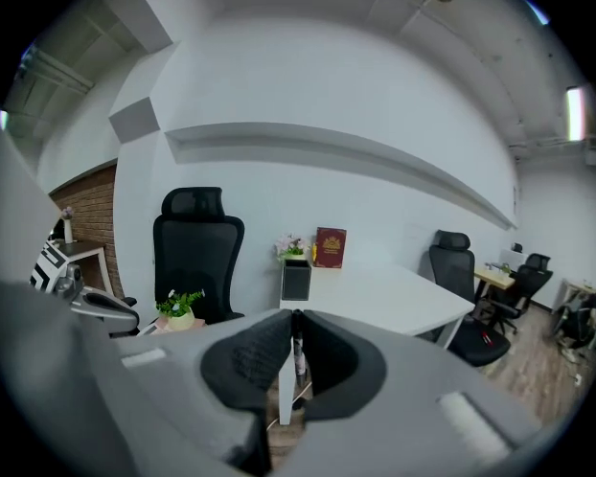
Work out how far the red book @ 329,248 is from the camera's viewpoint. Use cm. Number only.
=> 78
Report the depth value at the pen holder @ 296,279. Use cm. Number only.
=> 44
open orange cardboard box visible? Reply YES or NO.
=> NO
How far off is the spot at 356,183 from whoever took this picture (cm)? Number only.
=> 83
